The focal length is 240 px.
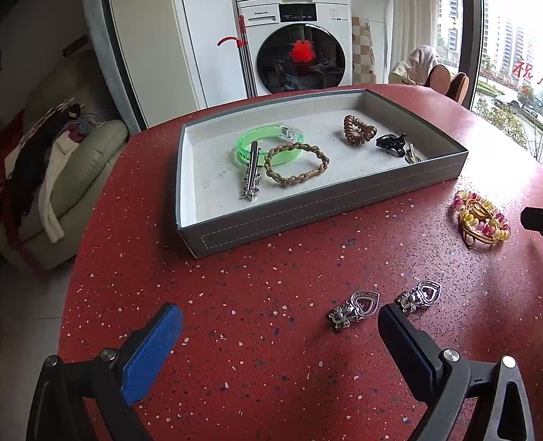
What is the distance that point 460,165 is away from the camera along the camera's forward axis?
0.189m

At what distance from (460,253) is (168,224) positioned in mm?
259

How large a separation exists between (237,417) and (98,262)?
0.646 feet

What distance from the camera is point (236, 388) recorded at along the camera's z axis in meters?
0.107

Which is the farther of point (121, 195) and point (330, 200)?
point (121, 195)

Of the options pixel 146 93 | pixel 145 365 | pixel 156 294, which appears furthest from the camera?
pixel 146 93

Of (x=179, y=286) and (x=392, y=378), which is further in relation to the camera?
(x=179, y=286)

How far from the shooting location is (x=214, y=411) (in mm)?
98

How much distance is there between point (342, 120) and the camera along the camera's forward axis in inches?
12.13

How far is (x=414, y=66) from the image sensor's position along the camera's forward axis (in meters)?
0.785

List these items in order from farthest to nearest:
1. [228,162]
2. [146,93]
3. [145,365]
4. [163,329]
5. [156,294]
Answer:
[146,93]
[228,162]
[156,294]
[163,329]
[145,365]

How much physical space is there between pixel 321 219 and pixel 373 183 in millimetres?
51

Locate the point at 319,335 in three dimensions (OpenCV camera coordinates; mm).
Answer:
(28, 67, 124)

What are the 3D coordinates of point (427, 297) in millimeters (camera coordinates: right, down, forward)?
(100, 48, 121)

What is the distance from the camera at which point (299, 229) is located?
182 millimetres

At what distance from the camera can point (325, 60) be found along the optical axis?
1.064 metres

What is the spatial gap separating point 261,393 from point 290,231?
0.118 meters

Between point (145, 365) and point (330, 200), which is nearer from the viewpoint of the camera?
point (145, 365)

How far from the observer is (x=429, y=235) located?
160 millimetres

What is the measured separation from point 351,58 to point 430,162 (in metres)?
1.315

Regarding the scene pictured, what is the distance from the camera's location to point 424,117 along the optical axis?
1.050 feet

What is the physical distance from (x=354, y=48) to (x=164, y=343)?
155.0 centimetres

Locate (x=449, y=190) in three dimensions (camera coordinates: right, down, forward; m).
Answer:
(0.183, -0.035, 0.191)
